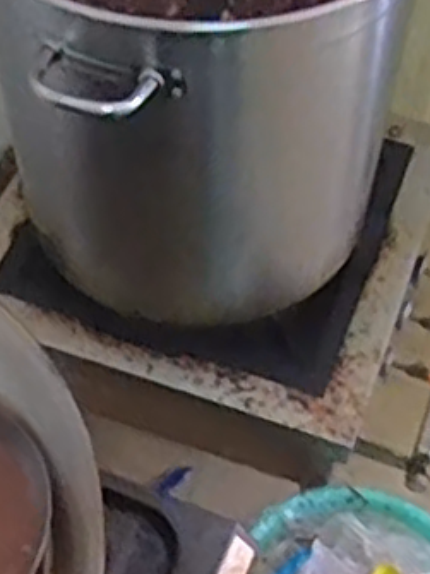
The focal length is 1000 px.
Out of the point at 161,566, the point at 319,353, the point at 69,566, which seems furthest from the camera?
the point at 319,353

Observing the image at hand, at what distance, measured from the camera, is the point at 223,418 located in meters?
1.218

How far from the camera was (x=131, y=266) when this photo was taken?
1181mm

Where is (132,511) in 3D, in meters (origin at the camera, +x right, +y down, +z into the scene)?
(-0.072, 0.195, 0.861)

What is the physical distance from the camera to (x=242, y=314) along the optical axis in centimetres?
120.4

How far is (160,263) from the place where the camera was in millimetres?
1167

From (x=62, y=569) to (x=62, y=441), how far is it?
95 mm

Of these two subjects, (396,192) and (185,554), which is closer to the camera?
(185,554)

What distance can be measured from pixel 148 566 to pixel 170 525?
42 mm

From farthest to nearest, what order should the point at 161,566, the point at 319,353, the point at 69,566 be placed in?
the point at 319,353, the point at 161,566, the point at 69,566

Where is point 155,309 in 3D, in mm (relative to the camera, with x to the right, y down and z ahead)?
(-72, 28, 1212)

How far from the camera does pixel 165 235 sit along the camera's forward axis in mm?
1144

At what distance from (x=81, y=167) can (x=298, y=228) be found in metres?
0.258

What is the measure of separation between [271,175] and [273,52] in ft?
0.503

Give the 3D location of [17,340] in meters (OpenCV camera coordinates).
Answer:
(-0.156, 0.042, 0.794)

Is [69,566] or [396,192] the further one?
[396,192]

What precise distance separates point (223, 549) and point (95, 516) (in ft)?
0.605

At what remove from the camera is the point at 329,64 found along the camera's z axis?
1.035m

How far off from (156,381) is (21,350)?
16.39 inches

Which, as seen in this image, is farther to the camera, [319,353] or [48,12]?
[319,353]

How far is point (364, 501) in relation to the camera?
1187 mm

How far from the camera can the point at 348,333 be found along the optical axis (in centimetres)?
125.2

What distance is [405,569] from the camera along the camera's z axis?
115.5cm
